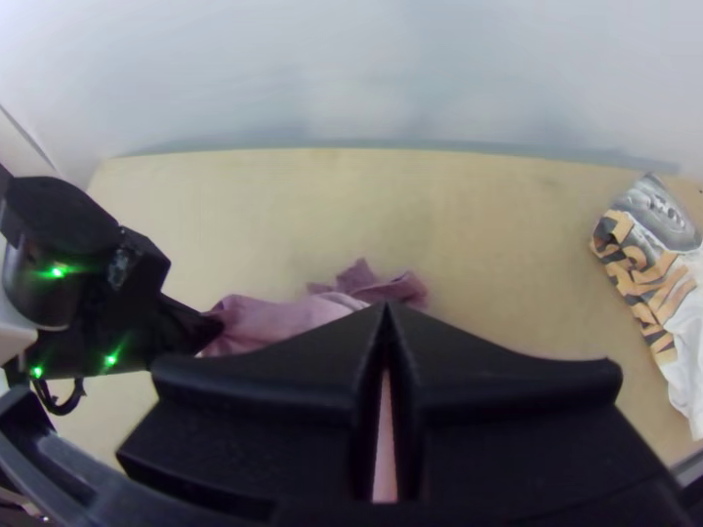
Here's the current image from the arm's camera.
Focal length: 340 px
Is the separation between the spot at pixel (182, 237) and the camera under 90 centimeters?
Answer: yes
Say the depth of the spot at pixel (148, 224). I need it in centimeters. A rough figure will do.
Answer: 48 centimeters
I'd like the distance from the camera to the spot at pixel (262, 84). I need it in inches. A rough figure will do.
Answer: 16 inches
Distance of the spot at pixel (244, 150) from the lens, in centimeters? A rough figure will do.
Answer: 49 centimeters
